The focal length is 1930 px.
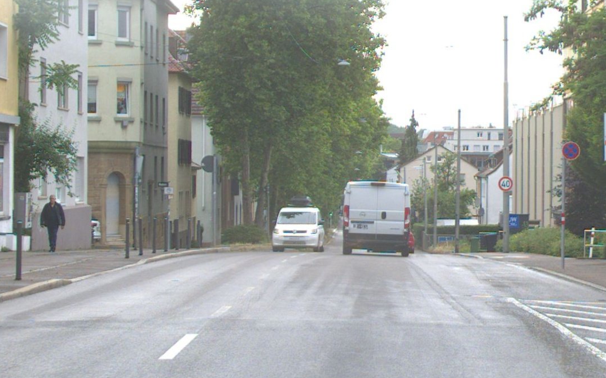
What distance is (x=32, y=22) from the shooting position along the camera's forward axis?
54906 mm

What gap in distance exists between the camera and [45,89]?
58.4 meters

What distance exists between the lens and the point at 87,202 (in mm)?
66572

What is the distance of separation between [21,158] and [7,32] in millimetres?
5026

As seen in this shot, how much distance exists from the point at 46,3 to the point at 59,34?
936 mm

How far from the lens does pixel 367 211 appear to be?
5766 centimetres

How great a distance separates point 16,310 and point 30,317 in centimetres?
128

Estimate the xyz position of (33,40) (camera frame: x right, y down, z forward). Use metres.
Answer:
(-7.58, -4.16, 54.86)

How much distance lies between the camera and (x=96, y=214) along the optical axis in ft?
223

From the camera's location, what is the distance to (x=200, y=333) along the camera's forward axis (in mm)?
19907

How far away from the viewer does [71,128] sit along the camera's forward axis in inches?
2482

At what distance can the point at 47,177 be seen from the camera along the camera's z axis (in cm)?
5773

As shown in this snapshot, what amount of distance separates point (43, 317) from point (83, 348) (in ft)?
16.4

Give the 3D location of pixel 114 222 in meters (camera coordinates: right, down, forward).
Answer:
(-7.69, 1.35, 79.59)

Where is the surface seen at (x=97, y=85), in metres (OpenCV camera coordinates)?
(-7.32, -3.66, 69.54)

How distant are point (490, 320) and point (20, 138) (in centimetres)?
3186

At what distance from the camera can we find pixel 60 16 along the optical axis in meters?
54.7
